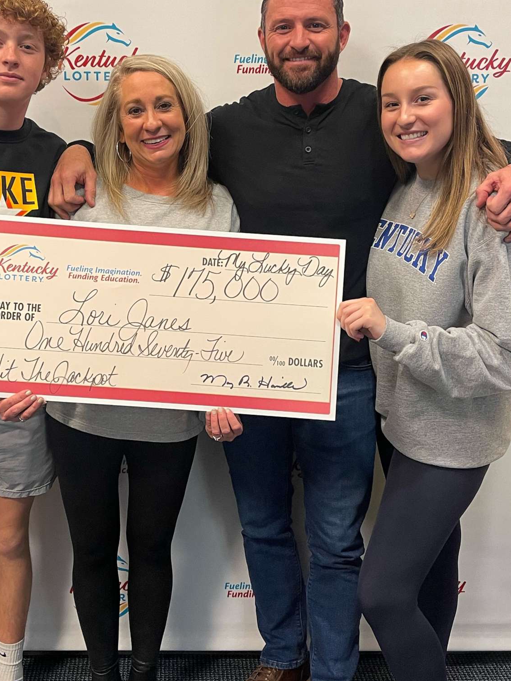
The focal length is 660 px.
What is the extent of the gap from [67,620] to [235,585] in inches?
21.7

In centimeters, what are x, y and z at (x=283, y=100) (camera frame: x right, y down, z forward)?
(7, -59, 160)

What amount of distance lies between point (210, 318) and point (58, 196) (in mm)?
463

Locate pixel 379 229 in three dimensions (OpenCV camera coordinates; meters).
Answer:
(0.29, -0.26, 1.58)

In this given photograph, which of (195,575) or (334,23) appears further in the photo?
(195,575)

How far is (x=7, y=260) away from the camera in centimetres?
140

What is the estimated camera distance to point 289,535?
187 centimetres

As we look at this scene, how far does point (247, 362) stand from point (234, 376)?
0.04 m

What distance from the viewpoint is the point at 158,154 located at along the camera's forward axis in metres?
1.45

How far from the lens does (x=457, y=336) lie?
53.6 inches

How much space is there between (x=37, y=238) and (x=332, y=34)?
825mm

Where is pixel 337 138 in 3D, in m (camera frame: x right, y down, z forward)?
(0.19, -0.48, 1.56)

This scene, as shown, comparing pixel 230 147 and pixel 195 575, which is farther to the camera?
pixel 195 575

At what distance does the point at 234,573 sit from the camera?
7.13 ft

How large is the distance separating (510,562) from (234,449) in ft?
3.71

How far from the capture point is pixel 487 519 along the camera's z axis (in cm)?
226

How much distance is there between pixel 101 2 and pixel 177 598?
1.82 m

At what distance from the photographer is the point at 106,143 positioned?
1.51 m

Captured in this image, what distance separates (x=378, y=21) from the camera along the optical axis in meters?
1.87

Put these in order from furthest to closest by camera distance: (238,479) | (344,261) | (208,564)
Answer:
(208,564) → (238,479) → (344,261)

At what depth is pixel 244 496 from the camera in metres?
1.83

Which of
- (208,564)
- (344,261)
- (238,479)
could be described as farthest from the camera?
(208,564)
